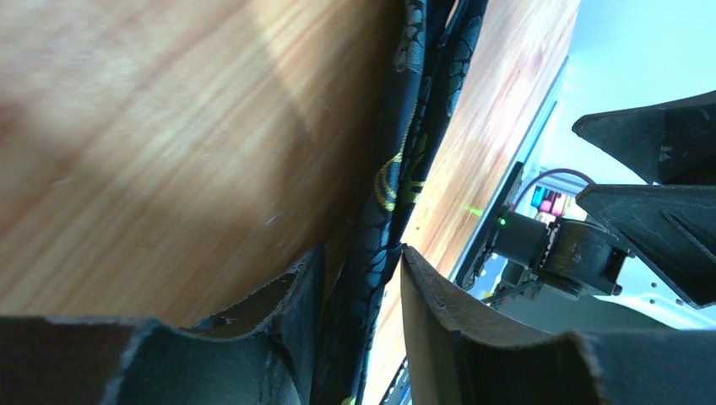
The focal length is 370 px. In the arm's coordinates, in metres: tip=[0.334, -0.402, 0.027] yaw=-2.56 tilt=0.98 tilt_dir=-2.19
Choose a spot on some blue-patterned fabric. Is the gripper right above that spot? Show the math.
Blue-patterned fabric: pixel (376, 242)
Going straight down, the gripper lands at: (361, 248)
Gap right in the picture ≈ -0.001 m
Gap up in the picture ≈ 0.008 m
Picture right, in the arm's axes = (cos(yaw), sin(yaw)) = (cos(-2.56), sin(-2.56)) = (-0.836, -0.549)
Picture up, in the arm's axes = (-sin(yaw), cos(yaw)) = (0.549, -0.836)
Move = gap right × picture right + gap up × picture up = -0.001 × (-0.836, -0.549) + 0.008 × (0.549, -0.836) = (0.005, -0.006) m
Goal = tip + move = (0.334, -0.402) + (0.005, -0.006) = (0.339, -0.408) m
Length of the move = √(0.005² + (-0.006)²) = 0.008 m
Lined up (within 0.02 m)? 0.008 < 0.02, so yes
